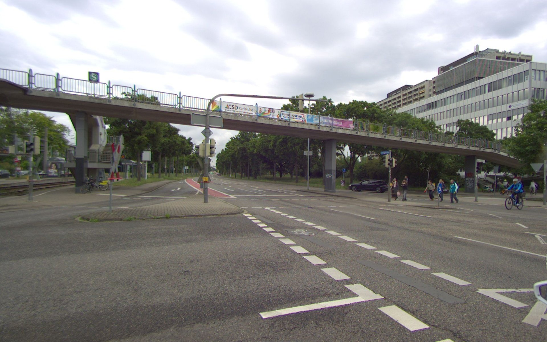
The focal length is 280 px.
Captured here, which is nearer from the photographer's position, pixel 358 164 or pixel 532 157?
pixel 532 157

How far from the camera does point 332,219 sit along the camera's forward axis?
8341 millimetres

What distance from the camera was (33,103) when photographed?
18.0m

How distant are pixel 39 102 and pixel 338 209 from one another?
64.3 ft

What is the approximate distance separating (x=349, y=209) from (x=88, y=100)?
1752 cm

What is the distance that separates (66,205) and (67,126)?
85253 millimetres

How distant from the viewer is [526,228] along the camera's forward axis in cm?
821

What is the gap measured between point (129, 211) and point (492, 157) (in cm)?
4382

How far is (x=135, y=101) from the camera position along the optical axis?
1829 cm

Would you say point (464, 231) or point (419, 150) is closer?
point (464, 231)

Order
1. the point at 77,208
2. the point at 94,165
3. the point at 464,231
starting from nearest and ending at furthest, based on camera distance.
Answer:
the point at 464,231 → the point at 77,208 → the point at 94,165

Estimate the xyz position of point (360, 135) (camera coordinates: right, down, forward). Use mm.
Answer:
(8281, -3528, 27407)

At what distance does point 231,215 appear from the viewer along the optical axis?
837 cm

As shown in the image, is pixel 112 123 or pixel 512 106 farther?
pixel 512 106

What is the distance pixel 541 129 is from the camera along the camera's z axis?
26.2 m

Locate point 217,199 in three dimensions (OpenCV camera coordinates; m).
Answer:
(-2.62, 1.16, 12.71)

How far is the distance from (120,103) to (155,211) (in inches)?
517

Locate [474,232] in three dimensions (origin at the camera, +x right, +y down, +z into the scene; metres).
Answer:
(4.97, 1.44, 7.02)

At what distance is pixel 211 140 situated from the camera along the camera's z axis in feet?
45.9

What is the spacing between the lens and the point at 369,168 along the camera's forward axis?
181 ft

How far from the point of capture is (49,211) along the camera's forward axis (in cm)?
830

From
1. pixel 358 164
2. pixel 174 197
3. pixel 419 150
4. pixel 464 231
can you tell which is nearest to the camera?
pixel 464 231

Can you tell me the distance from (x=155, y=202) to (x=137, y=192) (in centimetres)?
650
